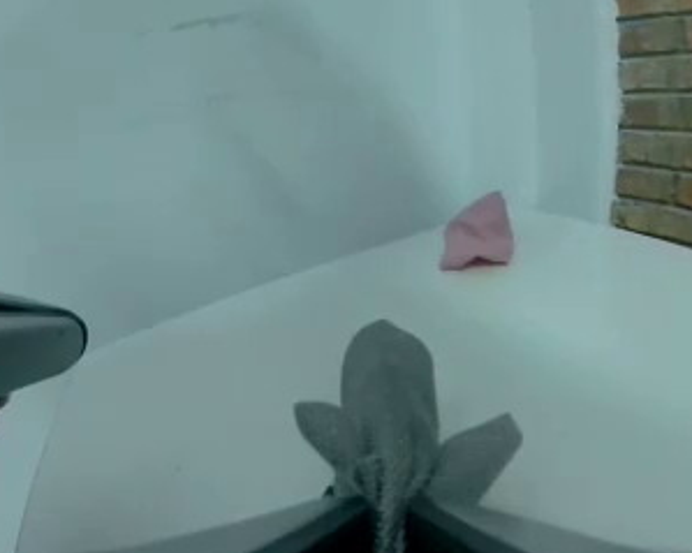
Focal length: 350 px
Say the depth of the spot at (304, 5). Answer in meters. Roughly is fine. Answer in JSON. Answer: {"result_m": 0.41}
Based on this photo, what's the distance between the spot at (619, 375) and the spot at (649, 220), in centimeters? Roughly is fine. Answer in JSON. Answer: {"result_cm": 50}
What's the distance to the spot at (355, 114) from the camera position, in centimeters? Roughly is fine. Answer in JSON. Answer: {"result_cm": 48}
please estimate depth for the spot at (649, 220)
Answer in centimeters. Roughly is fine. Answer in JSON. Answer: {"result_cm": 47}
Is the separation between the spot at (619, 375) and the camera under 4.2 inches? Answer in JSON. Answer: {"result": false}
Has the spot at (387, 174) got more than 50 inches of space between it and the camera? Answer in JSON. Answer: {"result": false}
